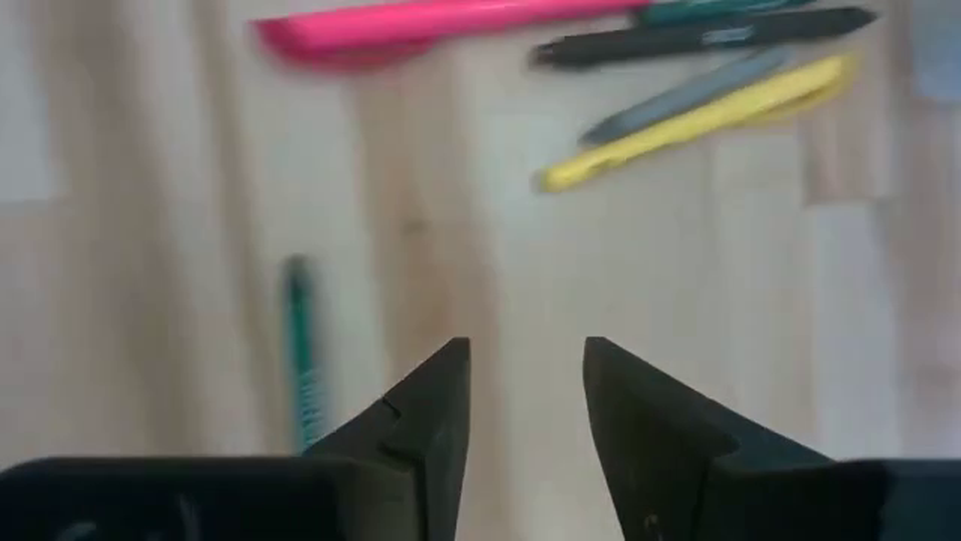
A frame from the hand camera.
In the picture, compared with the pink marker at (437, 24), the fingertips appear lower.
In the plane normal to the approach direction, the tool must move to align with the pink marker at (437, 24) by 26 mm left and 76 mm up.
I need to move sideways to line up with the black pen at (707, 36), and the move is 73 mm right.
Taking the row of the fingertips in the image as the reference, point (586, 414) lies below it.
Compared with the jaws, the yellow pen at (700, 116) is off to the right.
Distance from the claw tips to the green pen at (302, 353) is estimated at 89 mm.
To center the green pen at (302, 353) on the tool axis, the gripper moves 71 mm left and 26 mm down.
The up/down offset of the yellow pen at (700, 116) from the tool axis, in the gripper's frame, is 47 mm up.
